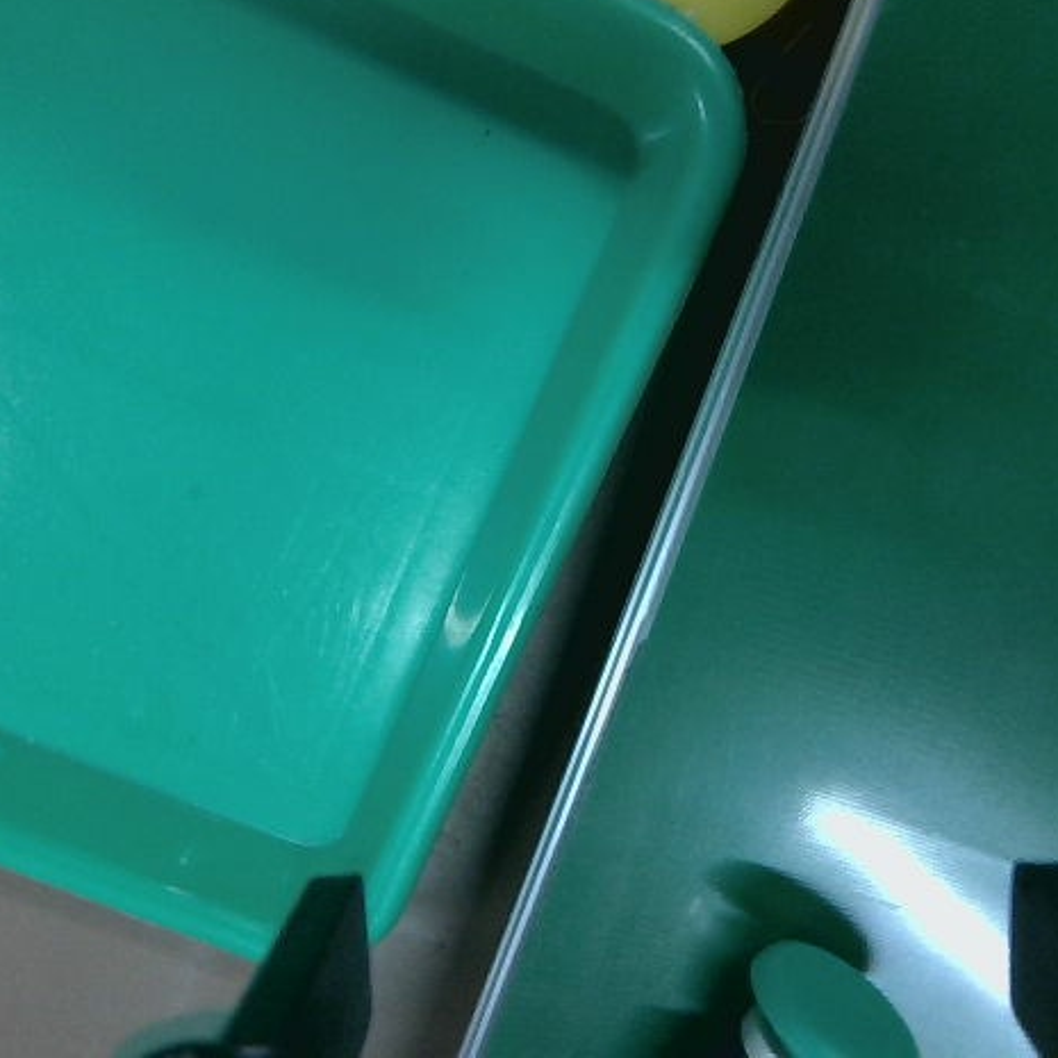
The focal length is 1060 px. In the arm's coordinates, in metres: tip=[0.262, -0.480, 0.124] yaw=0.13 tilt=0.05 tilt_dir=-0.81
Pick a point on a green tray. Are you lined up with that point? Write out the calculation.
Green tray: at (283, 274)
Going straight down, the gripper lands at: (653, 749)
Error right in the image ~ -0.085 m
Error up in the image ~ 0.102 m
Image right, in the arm's axes = (cos(yaw), sin(yaw)) = (cos(0.13), sin(0.13)) = (0.992, 0.130)
Image up, in the arm's axes = (-sin(yaw), cos(yaw)) = (-0.130, 0.992)
Move = error right * image right + error up * image up = -0.085 * (0.992, 0.130) + 0.102 * (-0.130, 0.992) = (-0.098, 0.090) m
Goal = tip + move = (0.262, -0.480) + (-0.098, 0.090) = (0.164, -0.390) m
Length of the move = sqrt((-0.098)**2 + 0.090**2) = 0.133 m
Lined up (within 0.02 m)? 0.133 >= 0.02, so no
